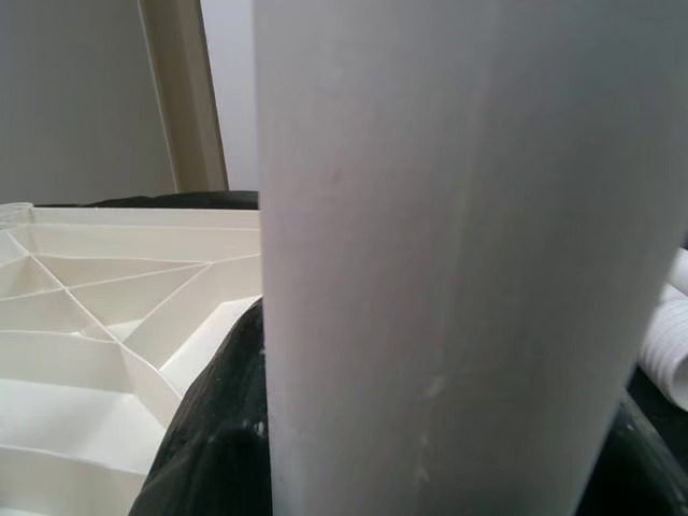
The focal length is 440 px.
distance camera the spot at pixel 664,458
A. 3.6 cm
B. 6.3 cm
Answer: B.
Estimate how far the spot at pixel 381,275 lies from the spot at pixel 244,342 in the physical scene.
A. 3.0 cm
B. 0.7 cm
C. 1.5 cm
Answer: A.
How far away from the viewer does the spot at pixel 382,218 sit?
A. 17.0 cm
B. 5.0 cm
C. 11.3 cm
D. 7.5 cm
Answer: B.
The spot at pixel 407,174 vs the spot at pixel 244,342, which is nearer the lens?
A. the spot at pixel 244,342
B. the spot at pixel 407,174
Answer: B.
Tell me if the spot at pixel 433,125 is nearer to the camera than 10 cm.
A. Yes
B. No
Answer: A.
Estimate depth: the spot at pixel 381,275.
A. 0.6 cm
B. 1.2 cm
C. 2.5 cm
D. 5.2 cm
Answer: D.
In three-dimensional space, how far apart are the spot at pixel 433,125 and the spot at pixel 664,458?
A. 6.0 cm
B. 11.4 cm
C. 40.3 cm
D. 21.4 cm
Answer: A.
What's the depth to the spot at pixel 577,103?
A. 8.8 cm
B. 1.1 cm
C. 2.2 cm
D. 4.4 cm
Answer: D.
